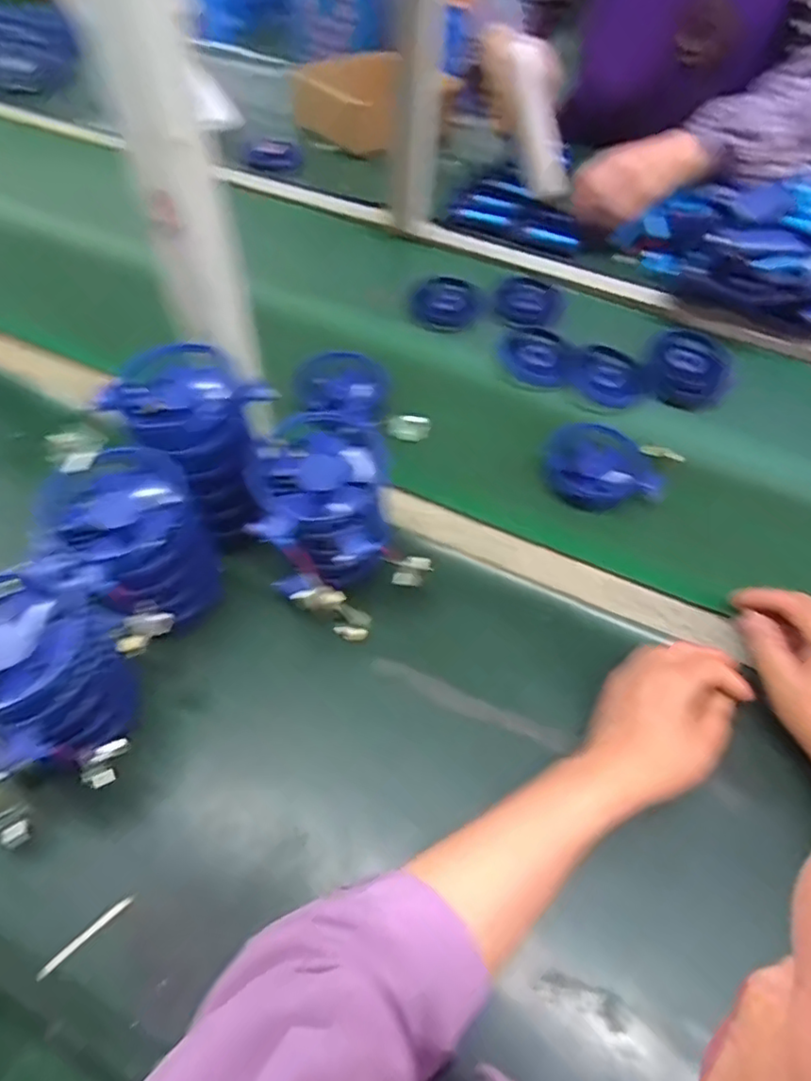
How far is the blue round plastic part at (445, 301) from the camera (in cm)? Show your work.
Edges: (408, 304), (481, 304)
Actual size ≈ 8.8 cm
Size in pixels = 481 - 408 = 73 px
Focal length ≈ 630 px
Distance = focal length × actual size / size in pixels = 630 × 8.8 / 73 = 75.9 cm
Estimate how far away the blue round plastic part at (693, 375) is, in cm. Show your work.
Edges: (645, 369), (732, 369)
Actual size ≈ 9.6 cm
Size in pixels = 732 - 645 = 87 px
Distance = focal length × actual size / size in pixels = 630 × 9.6 / 87 = 69.5 cm
